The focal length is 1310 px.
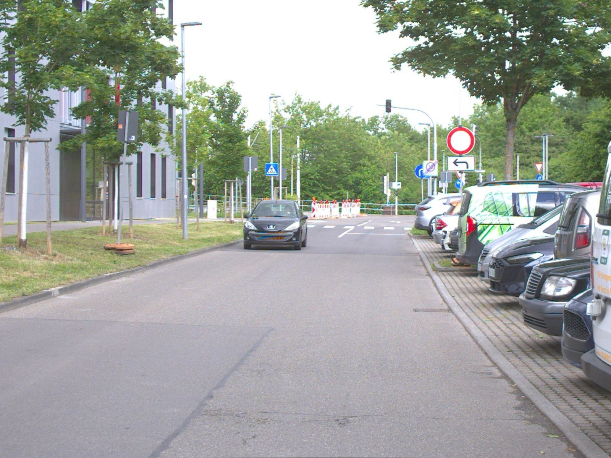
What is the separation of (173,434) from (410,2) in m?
20.3

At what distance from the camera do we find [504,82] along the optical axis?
28107 mm

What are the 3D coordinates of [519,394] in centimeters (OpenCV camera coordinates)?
(176, 135, 1075)

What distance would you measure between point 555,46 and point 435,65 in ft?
8.94

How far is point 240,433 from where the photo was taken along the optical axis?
8648mm

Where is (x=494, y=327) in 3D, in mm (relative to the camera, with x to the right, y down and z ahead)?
(2291, 1189, 15865)

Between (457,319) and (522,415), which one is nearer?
(522,415)

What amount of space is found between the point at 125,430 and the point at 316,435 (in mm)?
1260

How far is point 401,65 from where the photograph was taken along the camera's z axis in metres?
28.5

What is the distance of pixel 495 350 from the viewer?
13.7 metres

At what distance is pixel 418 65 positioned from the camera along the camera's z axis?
2875cm

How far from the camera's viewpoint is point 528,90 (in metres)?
28.6

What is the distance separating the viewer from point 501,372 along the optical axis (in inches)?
473

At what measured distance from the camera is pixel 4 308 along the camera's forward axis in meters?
15.6

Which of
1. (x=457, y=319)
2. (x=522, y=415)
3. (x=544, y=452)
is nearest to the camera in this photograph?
(x=544, y=452)

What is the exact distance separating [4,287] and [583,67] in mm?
14018

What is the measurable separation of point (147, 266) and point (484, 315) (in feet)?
30.4

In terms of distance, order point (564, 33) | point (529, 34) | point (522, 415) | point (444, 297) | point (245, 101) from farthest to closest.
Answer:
point (245, 101) → point (529, 34) → point (564, 33) → point (444, 297) → point (522, 415)

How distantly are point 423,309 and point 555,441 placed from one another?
1011 centimetres

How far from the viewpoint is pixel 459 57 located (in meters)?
28.4

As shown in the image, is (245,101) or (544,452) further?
(245,101)

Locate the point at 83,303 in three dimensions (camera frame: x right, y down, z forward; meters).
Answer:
(-3.05, 1.02, 17.99)
